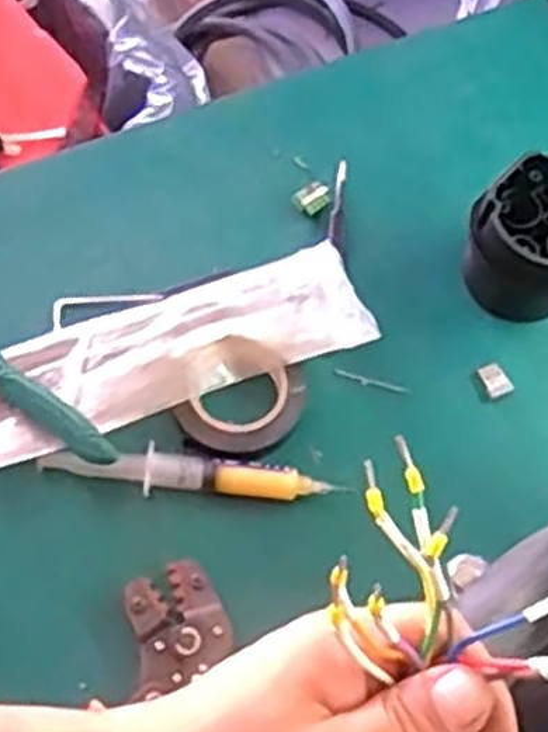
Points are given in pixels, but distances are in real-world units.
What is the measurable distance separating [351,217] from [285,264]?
0.053 meters

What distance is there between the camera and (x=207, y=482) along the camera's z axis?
52.6 centimetres

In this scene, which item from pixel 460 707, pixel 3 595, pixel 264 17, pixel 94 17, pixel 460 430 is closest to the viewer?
pixel 460 707

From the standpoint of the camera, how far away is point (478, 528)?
546 mm

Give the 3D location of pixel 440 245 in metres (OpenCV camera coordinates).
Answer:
(0.099, -0.072, 0.604)

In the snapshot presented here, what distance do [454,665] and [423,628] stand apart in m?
0.014

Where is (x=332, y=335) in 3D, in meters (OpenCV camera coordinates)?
(0.031, -0.017, 0.545)

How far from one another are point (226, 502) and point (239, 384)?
0.208 feet

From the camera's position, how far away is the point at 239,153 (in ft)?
2.020

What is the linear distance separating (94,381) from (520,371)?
0.780 feet

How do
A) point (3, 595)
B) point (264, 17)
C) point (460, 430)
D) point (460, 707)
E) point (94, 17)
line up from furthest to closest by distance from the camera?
1. point (264, 17)
2. point (94, 17)
3. point (460, 430)
4. point (3, 595)
5. point (460, 707)

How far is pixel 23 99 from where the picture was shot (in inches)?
41.93

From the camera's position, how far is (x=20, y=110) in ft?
3.520

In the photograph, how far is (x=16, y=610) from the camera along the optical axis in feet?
1.671

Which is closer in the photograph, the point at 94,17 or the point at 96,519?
the point at 96,519

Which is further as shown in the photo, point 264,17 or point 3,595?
point 264,17

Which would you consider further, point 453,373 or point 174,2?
point 174,2

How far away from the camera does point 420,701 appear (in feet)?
1.008

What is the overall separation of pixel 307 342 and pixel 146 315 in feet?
0.292

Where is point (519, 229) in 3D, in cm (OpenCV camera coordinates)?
(13.2, -7.4, 55.1)

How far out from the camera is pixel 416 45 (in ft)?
2.130

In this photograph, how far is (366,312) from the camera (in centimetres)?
55.2

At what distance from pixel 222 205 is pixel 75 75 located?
19.70 inches
